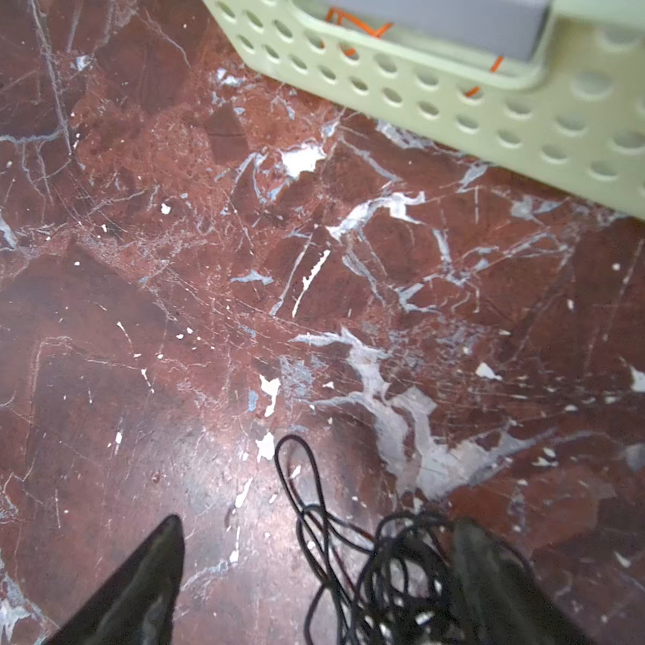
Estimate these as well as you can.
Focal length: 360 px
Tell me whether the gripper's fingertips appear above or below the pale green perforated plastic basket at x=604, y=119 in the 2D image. In the 2D image, the gripper's fingertips are below the pale green perforated plastic basket at x=604, y=119.
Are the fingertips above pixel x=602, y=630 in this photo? Yes.
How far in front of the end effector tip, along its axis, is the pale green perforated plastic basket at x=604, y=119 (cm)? 4.4 cm in the pointing direction.
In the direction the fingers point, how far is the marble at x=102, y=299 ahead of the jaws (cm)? About 12.5 cm along the axis.
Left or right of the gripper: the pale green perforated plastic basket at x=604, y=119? Right, judging by the image.
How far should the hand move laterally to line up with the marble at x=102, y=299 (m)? Probably 0.114 m left.
